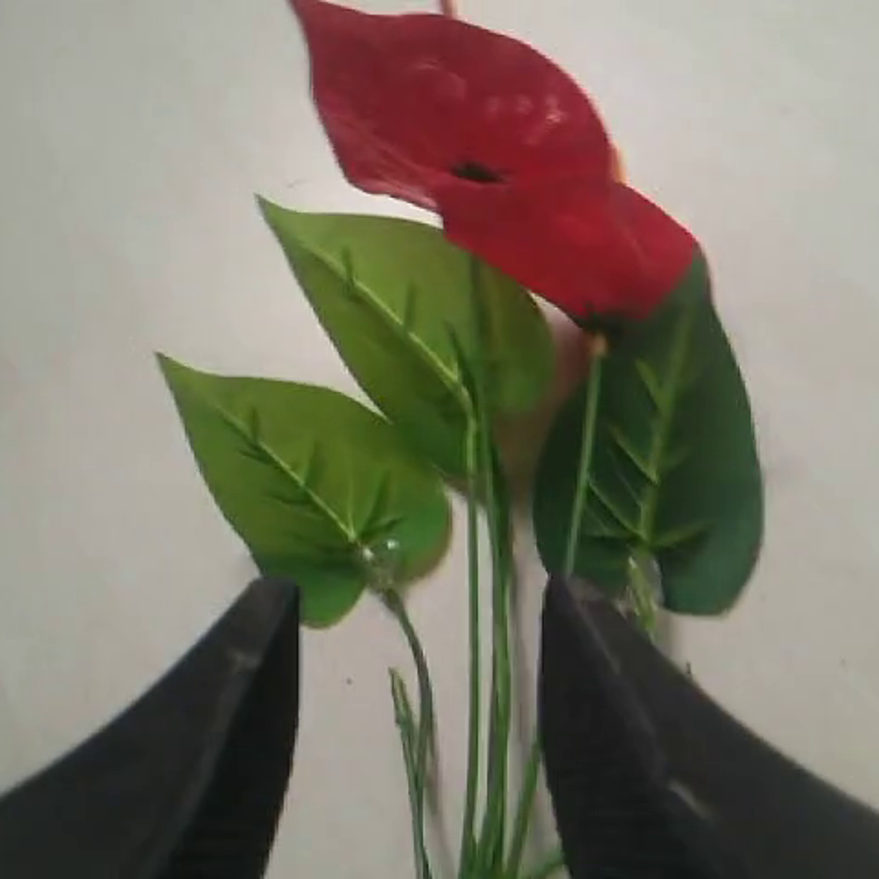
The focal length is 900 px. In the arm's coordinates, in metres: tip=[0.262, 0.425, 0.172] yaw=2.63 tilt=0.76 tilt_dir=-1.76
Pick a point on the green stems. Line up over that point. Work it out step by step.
Green stems: at (500, 716)
Spot straight below the gripper: (581, 701)
Gap right in the image: about -0.025 m
Gap up in the image: about -0.005 m
Image right, in the arm's axes = (cos(yaw), sin(yaw)) = (cos(2.63), sin(2.63)) = (-0.872, 0.490)
Image up, in the arm's axes = (-sin(yaw), cos(yaw)) = (-0.490, -0.872)
Move = gap right * image right + gap up * image up = -0.025 * (-0.872, 0.490) + (-0.005) * (-0.490, -0.872) = (0.024, -0.008) m
Target = tip + move = (0.262, 0.425) + (0.024, -0.008) = (0.286, 0.417) m
Length of the move = sqrt(0.024^2 + (-0.008)^2) = 0.025 m
Lined up before moving (within 0.02 m)? 0.025 >= 0.02, so no
